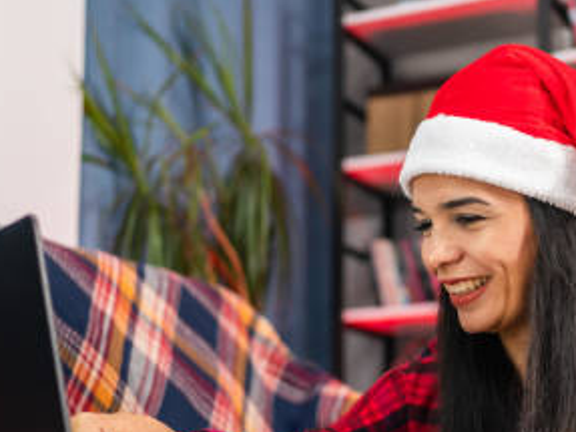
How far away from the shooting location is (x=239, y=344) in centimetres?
180

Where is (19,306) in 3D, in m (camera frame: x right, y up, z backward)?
(-0.19, -0.06, -0.74)

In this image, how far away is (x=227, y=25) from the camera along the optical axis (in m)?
3.21

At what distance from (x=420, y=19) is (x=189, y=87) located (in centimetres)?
82

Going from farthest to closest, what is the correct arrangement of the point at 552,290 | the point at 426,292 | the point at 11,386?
the point at 426,292, the point at 552,290, the point at 11,386

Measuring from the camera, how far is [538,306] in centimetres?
105

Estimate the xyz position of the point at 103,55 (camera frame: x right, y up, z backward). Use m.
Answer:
(-0.46, 0.40, -2.65)

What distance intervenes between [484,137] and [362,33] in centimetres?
240

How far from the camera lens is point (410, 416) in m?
1.23

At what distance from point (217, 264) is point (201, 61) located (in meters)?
0.67

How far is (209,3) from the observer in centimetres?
314

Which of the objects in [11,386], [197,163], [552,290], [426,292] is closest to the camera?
[11,386]

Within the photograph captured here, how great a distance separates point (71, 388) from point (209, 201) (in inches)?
56.7

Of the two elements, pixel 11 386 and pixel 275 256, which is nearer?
pixel 11 386

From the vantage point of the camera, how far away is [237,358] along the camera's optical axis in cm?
177

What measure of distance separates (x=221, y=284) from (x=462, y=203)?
163 centimetres

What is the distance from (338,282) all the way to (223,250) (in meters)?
0.62

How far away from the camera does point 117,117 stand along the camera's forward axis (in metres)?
2.51

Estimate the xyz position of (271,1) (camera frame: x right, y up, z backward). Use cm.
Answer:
(-5, 69, -343)

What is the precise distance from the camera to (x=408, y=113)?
10.9 feet

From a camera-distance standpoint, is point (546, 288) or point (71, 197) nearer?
point (546, 288)

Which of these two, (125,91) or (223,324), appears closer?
(223,324)

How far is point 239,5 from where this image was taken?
3.27 meters
